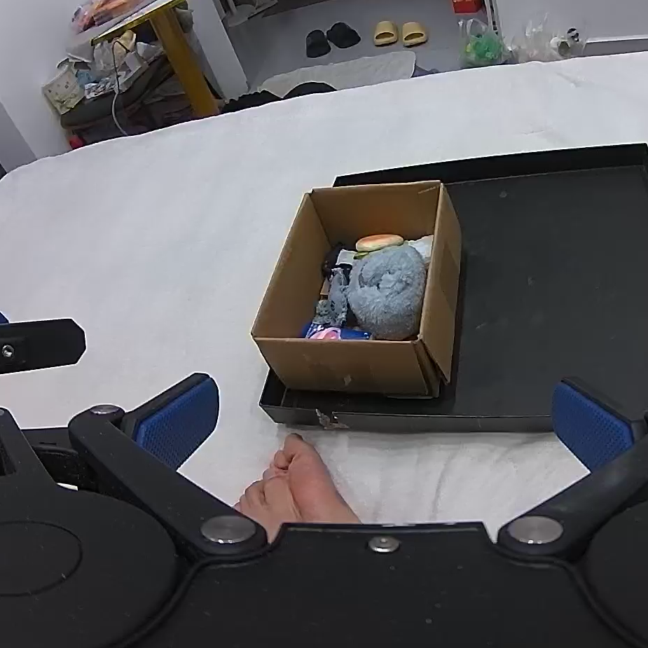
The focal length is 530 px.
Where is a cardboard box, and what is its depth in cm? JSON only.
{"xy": [361, 359], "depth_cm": 41.3}
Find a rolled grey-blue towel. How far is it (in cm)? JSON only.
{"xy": [389, 293], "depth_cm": 45.9}
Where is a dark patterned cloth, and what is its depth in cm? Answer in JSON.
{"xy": [335, 302], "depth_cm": 50.4}
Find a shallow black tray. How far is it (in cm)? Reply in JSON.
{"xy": [578, 281], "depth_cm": 48.9}
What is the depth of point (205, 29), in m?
1.835
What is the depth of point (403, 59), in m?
1.924
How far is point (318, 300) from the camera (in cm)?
54.7
